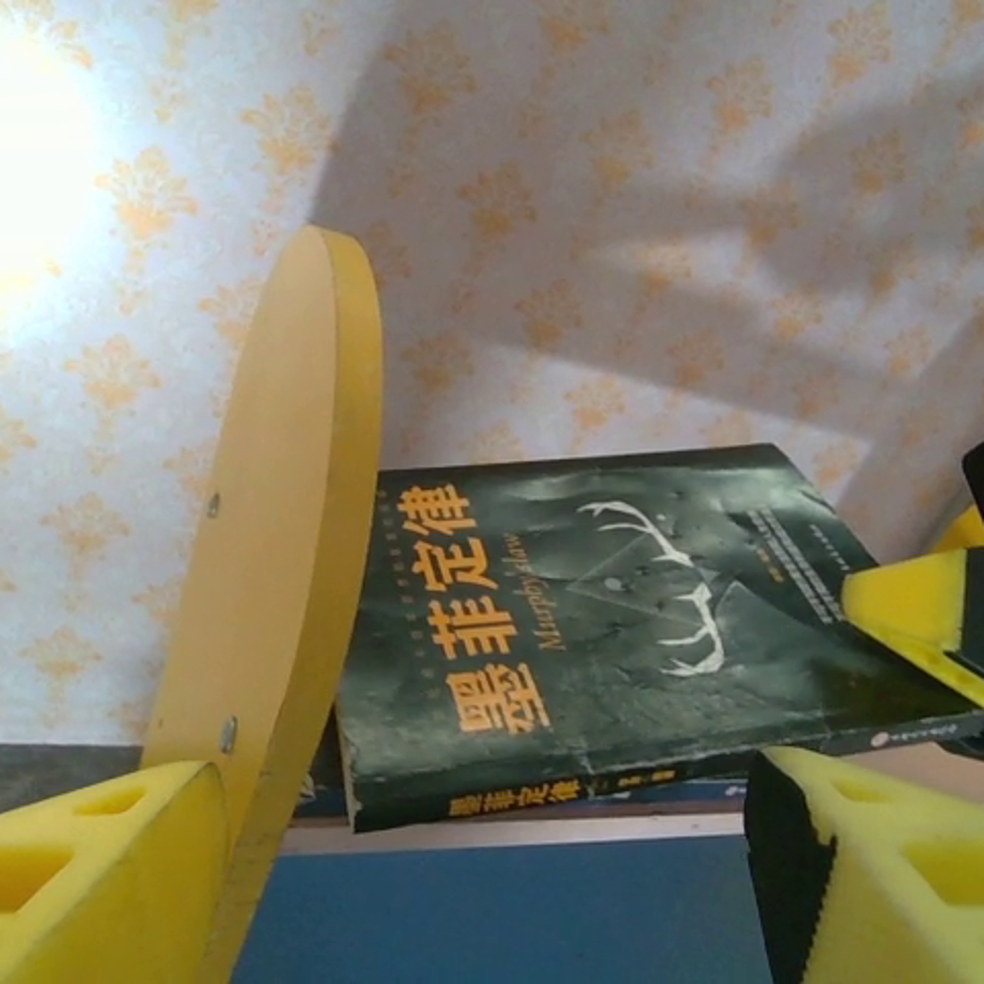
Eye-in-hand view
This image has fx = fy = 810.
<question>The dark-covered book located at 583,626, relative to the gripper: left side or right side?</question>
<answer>Right!</answer>
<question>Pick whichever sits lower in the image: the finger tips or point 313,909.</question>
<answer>In the image, point 313,909 appears lower than the finger tips.</answer>
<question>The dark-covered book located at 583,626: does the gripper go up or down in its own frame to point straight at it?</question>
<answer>The gripper should go down.</answer>
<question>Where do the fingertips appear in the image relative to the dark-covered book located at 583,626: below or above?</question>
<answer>The fingertips appear below the dark-covered book located at 583,626 in the image.</answer>
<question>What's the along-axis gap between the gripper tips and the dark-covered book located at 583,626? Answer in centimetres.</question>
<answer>The dark-covered book located at 583,626: 15 cm.</answer>
